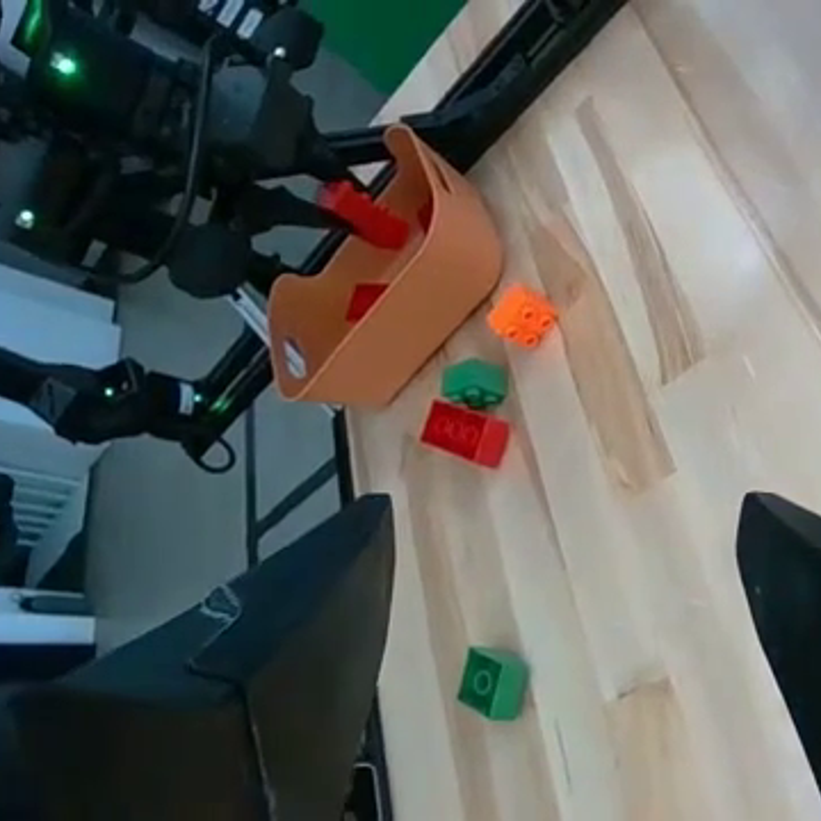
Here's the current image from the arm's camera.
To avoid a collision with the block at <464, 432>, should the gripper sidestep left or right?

right

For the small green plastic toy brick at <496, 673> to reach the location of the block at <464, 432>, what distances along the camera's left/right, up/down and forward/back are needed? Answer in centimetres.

left: 2.3cm, up: 13.3cm, forward: 7.2cm

